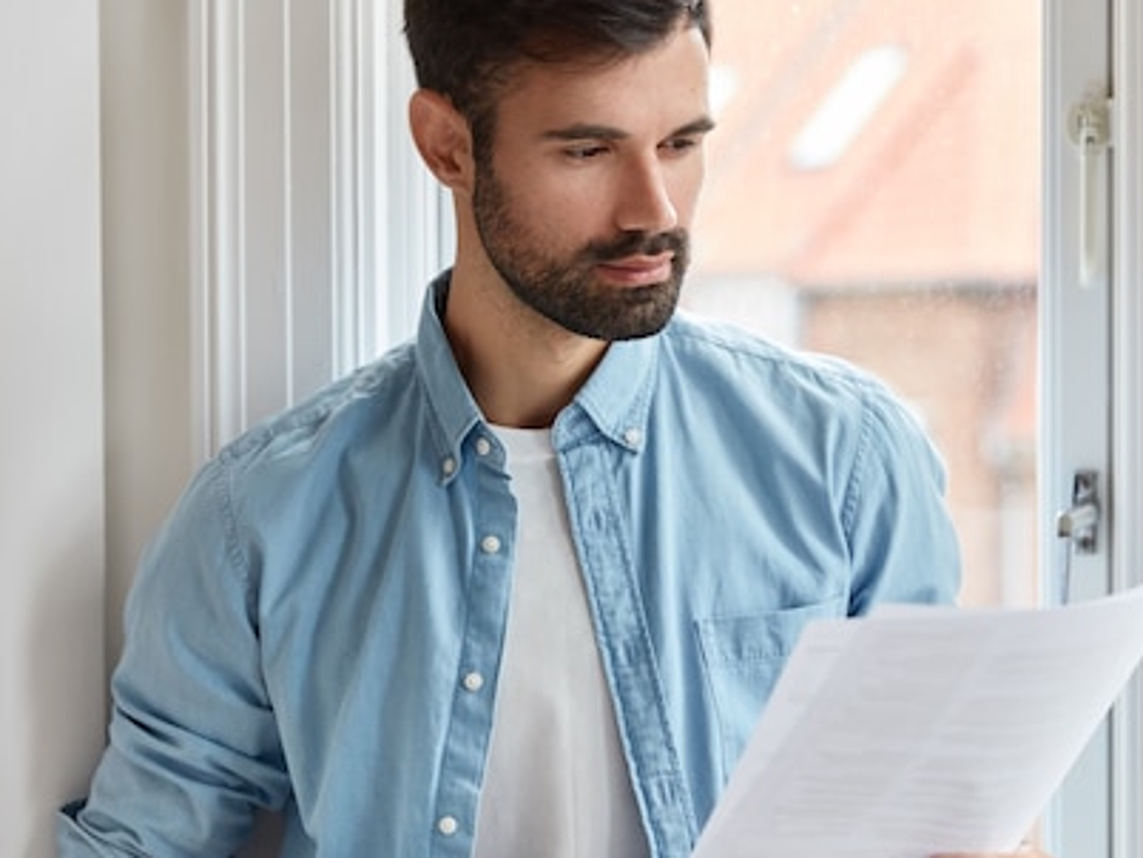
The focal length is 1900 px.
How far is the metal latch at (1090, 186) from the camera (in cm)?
137.4
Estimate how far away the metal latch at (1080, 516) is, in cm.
137.7
